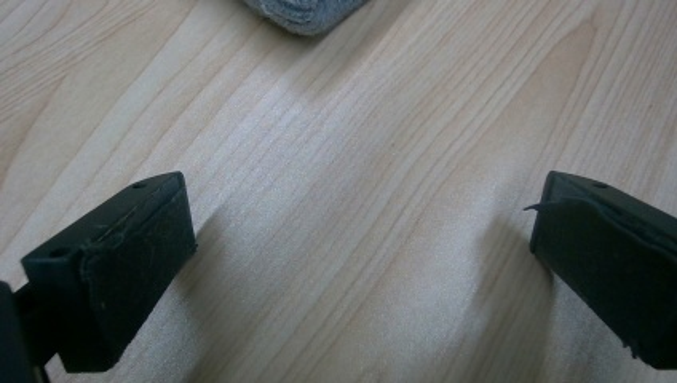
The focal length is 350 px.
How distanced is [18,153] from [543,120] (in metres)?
0.165

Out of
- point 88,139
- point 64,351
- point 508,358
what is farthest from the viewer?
point 88,139

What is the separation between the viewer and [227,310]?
8.9 centimetres

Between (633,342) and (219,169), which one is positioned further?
(219,169)

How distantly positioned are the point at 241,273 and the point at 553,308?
0.082 meters

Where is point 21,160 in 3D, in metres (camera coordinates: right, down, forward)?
(-0.097, -0.010, 0.105)

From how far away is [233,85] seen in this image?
116 mm

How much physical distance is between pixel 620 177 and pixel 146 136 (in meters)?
0.146

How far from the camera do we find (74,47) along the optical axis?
12.2 centimetres

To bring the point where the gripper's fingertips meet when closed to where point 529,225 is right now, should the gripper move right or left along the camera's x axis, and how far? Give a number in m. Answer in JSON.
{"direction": "right", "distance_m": 0.044}

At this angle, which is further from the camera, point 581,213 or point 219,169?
point 219,169

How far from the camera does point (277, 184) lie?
0.102 meters

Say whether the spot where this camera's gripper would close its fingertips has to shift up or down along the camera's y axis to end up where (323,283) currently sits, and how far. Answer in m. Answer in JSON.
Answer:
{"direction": "down", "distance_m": 0.022}

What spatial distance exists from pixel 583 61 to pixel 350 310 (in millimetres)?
117

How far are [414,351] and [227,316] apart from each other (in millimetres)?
48

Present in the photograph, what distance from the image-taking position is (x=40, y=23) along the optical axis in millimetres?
126

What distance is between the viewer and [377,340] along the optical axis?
0.284 feet

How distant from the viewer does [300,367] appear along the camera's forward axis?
0.084m

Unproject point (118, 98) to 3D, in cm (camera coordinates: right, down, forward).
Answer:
(-7.3, -3.1, 11.4)

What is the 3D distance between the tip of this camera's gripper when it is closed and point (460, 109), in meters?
0.041

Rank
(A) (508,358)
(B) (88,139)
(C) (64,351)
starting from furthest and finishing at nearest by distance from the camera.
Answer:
(B) (88,139)
(A) (508,358)
(C) (64,351)

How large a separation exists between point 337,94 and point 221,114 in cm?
3.8

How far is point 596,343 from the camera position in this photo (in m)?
0.086

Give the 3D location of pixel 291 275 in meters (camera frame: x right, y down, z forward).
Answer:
(-0.013, 0.022, 0.092)

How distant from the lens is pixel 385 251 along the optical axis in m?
0.095

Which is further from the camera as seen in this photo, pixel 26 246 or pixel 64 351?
pixel 26 246

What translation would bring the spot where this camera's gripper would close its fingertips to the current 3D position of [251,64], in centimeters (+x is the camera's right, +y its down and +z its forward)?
(-4.0, -4.6, 0.8)
